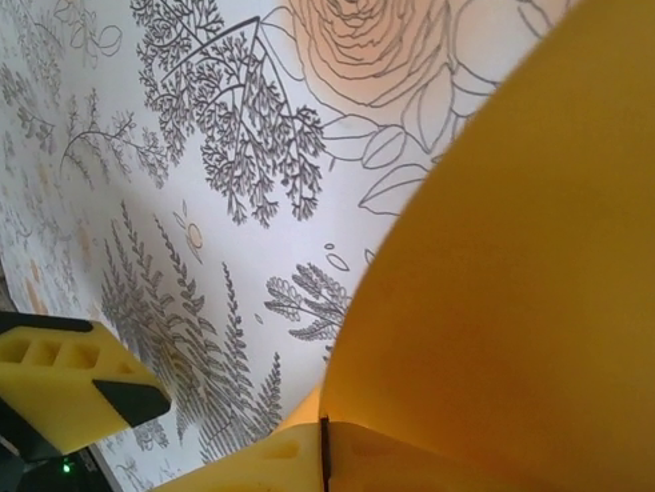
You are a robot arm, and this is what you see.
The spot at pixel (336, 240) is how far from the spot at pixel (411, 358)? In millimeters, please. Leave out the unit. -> 26
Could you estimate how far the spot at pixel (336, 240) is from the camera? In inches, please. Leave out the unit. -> 3.9
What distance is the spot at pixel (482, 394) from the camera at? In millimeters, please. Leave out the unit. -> 80
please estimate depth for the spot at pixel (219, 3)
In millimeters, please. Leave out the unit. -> 109
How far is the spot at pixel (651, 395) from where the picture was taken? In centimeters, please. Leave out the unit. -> 6.1
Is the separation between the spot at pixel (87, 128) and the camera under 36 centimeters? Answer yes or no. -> Yes
